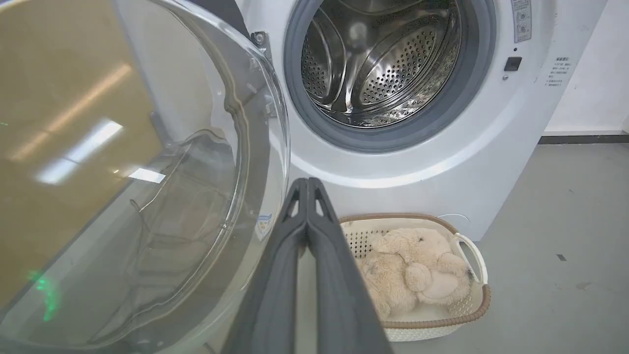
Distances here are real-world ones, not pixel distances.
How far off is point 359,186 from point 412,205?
136 mm

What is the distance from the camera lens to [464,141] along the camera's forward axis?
466 mm

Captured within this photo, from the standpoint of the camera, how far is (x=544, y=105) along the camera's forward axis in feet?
1.296

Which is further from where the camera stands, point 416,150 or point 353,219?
point 353,219

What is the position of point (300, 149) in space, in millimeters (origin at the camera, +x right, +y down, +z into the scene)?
(-26, -42, 496)

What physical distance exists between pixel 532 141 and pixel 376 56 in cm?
46.3

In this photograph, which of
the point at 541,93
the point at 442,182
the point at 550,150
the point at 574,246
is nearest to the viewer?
the point at 541,93

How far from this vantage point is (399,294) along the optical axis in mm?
471

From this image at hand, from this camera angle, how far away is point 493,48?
1.193ft

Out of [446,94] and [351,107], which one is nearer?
[446,94]

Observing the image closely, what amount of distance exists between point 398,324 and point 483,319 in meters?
0.272

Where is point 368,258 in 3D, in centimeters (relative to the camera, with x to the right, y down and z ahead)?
(12.6, 20.3, 55.0)

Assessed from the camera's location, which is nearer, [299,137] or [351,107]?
[299,137]

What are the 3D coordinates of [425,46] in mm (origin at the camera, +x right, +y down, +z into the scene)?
(317, -350, 671)

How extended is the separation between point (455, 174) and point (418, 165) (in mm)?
76

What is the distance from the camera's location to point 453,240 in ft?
1.666

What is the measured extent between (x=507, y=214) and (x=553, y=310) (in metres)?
0.292

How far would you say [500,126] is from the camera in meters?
0.430

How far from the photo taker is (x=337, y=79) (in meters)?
0.771

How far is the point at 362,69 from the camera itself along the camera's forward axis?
2.436 ft

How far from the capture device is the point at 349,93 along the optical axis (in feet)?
2.618

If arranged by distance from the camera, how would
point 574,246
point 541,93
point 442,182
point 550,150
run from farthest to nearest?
1. point 550,150
2. point 574,246
3. point 442,182
4. point 541,93

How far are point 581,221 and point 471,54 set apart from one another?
2.336 feet
